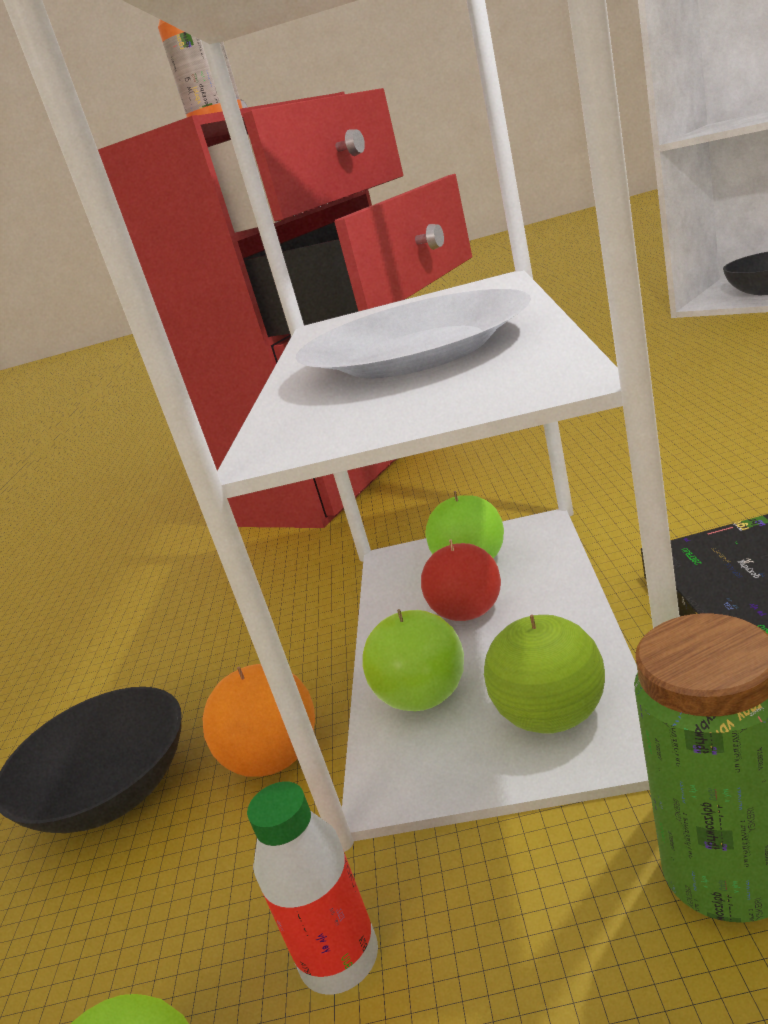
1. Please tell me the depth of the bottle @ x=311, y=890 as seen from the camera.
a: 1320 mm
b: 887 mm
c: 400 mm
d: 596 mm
c: 400 mm
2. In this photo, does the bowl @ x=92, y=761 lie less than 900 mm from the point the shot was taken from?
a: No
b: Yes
b: Yes
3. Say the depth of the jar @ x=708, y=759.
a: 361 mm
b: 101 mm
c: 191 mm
a: 361 mm
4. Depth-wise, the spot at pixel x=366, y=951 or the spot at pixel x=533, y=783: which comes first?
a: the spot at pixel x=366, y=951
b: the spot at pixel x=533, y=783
a: the spot at pixel x=366, y=951
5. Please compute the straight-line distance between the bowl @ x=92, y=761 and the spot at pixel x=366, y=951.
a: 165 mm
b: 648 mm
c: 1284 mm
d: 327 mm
d: 327 mm
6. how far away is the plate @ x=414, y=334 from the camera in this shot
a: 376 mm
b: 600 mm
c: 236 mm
b: 600 mm
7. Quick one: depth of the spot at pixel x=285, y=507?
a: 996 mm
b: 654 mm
a: 996 mm
